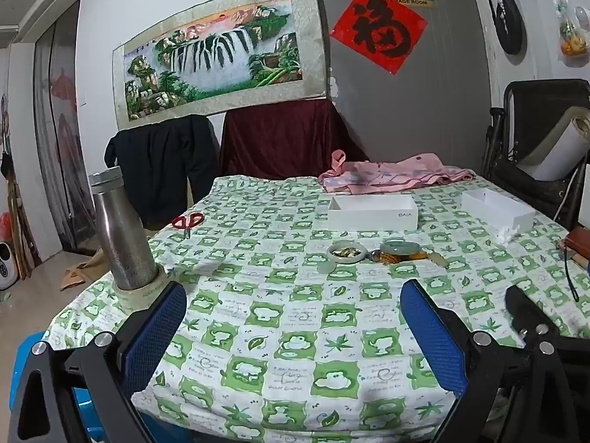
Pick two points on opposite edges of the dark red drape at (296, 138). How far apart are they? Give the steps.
True size ≈ 52.4 cm
Edge pixels: (221, 145), (348, 134)
Apparent size = √((348 - 221)² + (145 - 134)²) = 127 px
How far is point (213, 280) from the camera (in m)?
0.382
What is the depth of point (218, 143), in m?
1.174
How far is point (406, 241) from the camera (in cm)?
46.7
